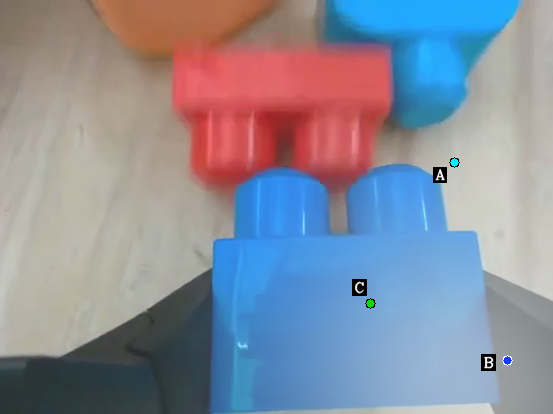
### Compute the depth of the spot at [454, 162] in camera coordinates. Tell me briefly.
Somewhere near 136 mm.

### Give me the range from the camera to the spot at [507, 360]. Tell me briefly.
Maybe 75 mm.

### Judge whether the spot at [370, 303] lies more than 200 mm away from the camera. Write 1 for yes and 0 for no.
0

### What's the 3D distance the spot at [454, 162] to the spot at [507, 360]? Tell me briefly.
Just about 81 mm.

